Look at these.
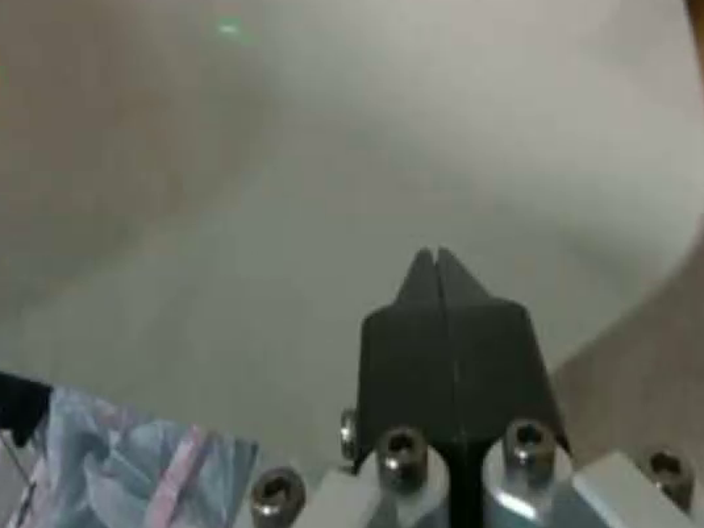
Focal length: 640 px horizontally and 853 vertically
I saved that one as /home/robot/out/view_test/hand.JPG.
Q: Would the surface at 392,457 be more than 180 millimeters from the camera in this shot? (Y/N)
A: N.
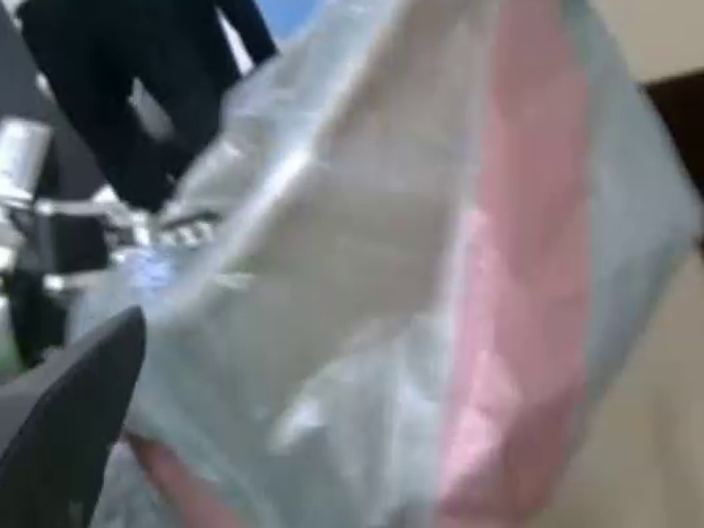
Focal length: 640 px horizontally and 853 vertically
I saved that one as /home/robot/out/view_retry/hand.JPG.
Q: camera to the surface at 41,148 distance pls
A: 360 millimeters.
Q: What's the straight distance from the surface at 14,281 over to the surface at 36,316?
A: 16 millimeters.
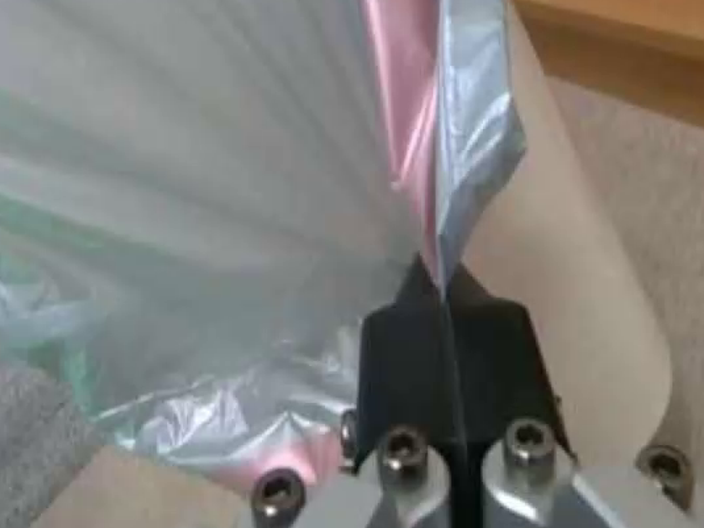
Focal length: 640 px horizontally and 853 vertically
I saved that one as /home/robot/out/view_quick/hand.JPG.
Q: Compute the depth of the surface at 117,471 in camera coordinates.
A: 567 millimeters.
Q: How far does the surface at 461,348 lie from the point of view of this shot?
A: 116 millimeters.
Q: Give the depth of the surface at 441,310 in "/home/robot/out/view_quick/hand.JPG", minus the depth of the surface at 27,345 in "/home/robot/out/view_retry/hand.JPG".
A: -199 millimeters.
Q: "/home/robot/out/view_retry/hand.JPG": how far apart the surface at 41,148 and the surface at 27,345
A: 86 millimeters.
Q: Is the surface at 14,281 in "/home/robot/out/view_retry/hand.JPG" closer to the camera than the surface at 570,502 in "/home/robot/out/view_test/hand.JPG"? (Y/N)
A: N.
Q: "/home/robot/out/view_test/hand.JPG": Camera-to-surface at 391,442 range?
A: 93 millimeters.
